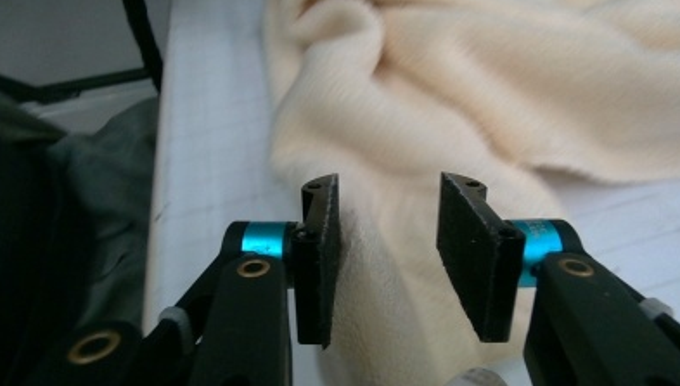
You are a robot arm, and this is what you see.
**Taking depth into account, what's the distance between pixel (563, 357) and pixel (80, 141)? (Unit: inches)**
14.4 inches.

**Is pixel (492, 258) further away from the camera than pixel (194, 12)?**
No.

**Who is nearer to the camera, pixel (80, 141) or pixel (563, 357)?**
Pixel (563, 357).

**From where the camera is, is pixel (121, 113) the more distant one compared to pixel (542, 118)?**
Yes.

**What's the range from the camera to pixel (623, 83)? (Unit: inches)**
7.1 inches.

